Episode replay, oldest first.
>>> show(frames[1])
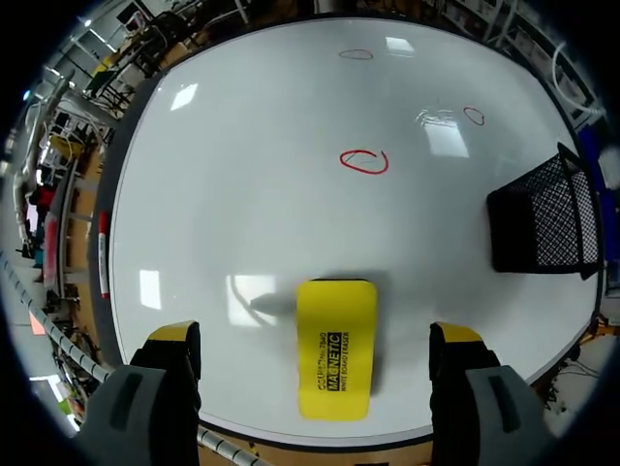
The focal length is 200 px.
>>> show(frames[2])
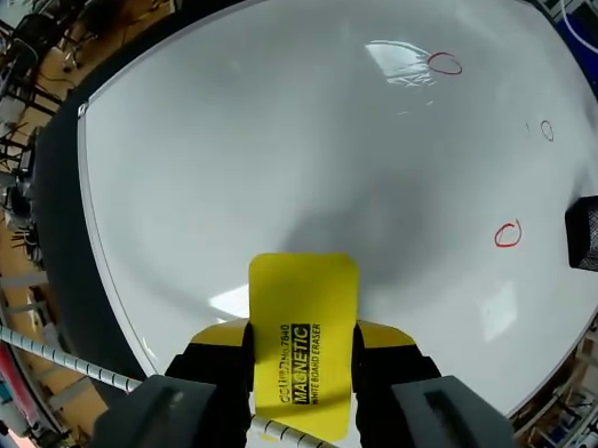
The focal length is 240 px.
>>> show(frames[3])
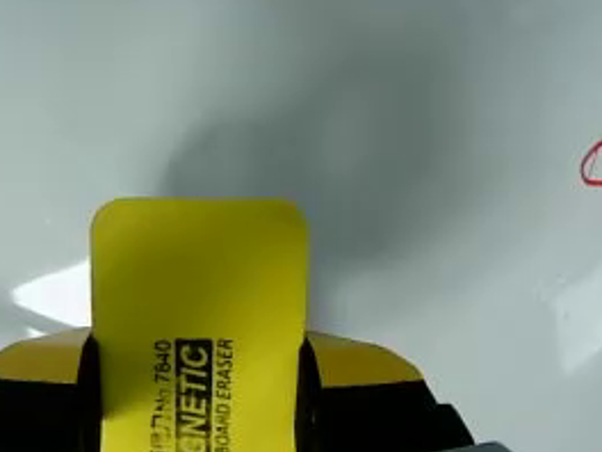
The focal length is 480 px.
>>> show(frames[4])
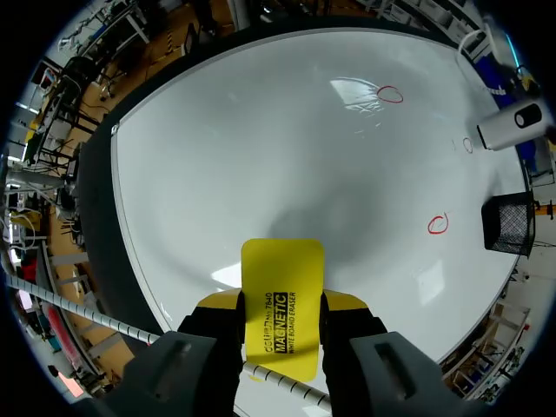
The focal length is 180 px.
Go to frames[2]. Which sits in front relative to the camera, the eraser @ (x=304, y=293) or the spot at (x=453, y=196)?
Looks like the eraser @ (x=304, y=293).
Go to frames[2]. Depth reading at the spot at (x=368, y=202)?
16 cm, roughly.
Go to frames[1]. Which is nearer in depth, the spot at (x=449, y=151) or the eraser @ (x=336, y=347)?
The nearer one is the eraser @ (x=336, y=347).
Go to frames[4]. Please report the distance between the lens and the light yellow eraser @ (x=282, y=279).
Somewhere near 9 cm.
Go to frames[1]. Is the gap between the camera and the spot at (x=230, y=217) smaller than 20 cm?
Yep
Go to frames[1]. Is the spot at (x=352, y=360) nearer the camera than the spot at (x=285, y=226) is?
Yep
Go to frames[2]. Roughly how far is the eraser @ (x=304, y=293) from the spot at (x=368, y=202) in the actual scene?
About 9 cm, straight-line.
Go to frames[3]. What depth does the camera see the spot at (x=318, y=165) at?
Somewhere near 16 cm.
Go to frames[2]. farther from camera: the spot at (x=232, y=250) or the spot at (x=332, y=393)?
Looks like the spot at (x=232, y=250).
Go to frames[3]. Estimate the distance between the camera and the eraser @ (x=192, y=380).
It's roughly 10 cm from the lens.
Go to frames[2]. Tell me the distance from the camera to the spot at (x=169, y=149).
The spot at (x=169, y=149) sits about 17 cm away.
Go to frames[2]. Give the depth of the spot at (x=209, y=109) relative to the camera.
It's roughly 17 cm from the lens.
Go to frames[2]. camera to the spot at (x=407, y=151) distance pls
The depth is 16 cm.
